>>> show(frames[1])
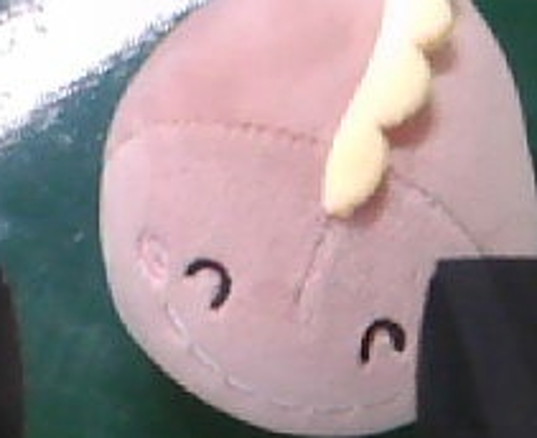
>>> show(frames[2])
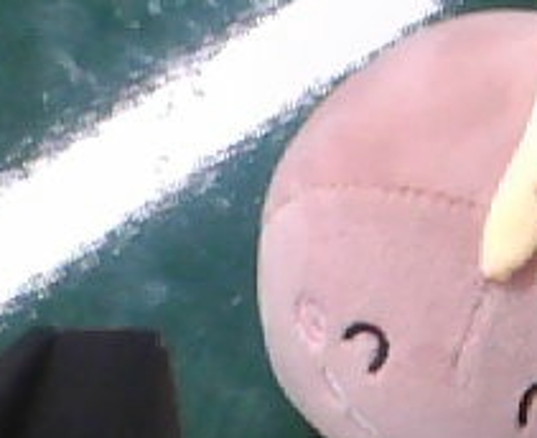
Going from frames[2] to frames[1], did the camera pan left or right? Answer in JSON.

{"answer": "right"}

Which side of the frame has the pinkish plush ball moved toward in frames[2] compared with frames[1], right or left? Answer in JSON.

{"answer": "right"}

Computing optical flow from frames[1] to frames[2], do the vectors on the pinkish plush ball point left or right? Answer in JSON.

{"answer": "right"}

